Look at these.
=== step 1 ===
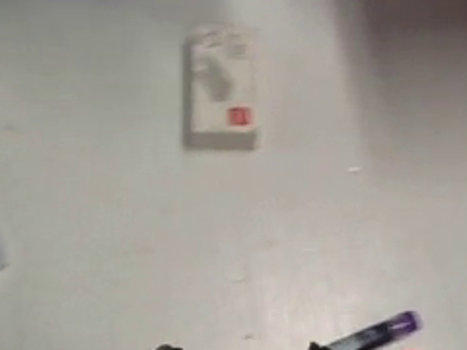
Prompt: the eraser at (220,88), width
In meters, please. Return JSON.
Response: {"estimate_m": 0.031}

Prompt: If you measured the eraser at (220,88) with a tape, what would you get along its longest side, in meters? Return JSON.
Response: {"estimate_m": 0.056}

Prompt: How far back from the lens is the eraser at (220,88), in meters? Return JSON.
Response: {"estimate_m": 0.331}

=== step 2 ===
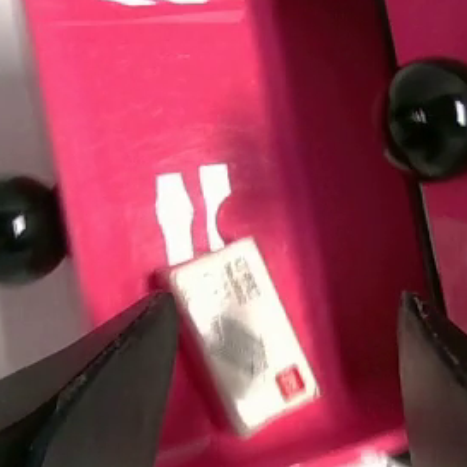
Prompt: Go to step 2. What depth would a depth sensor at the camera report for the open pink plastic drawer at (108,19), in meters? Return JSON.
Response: {"estimate_m": 0.209}

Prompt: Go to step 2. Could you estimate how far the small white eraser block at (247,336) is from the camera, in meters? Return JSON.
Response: {"estimate_m": 0.199}

